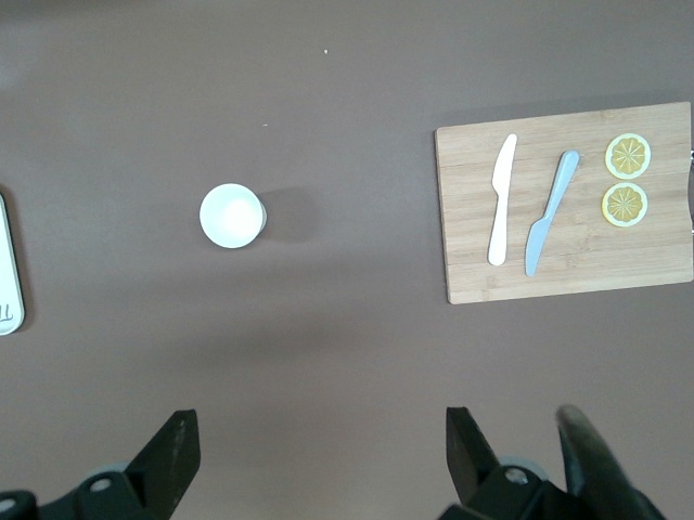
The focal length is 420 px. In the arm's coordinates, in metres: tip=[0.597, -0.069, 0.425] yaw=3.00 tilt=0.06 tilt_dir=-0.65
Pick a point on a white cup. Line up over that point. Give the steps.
White cup: pixel (232, 213)
Spot straight below the gripper: (354, 278)
Offset right in the image: about -0.148 m
Offset up in the image: about 0.089 m
Image right, in the arm's axes = (cos(yaw), sin(yaw)) = (cos(3.00), sin(3.00)) = (-0.990, 0.141)
Image up, in the arm's axes = (-sin(yaw), cos(yaw)) = (-0.141, -0.990)
Move = offset right * image right + offset up * image up = -0.148 * (-0.990, 0.141) + 0.089 * (-0.141, -0.990) = (0.134, -0.109) m
Goal = tip + move = (0.597, -0.069) + (0.134, -0.109) = (0.731, -0.178) m
Distance to move = sqrt(0.134^2 + (-0.109)^2) = 0.173 m
Already lined up (within 0.02 m)? 0.173 >= 0.02, so no
